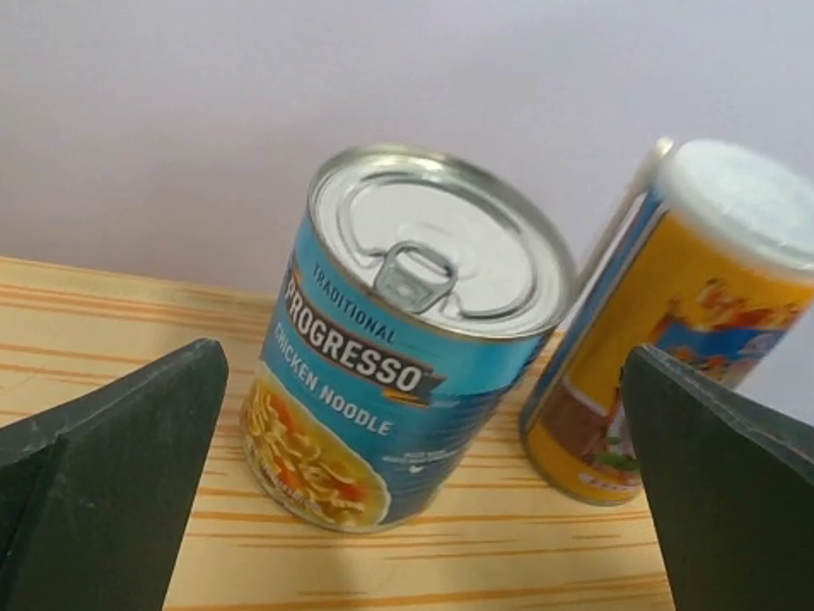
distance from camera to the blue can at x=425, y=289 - 177 millimeters
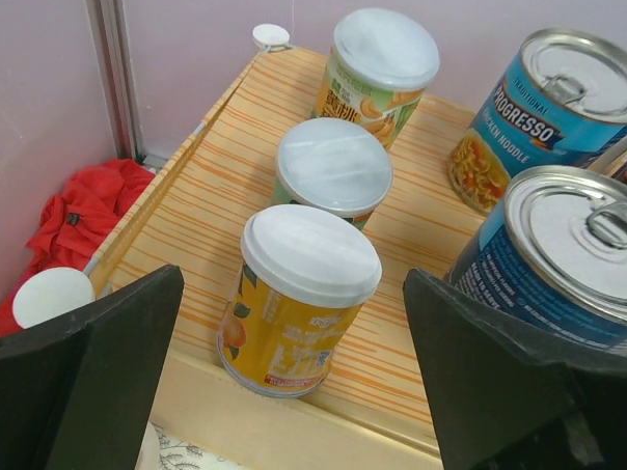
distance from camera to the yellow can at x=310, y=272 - 164 millimeters
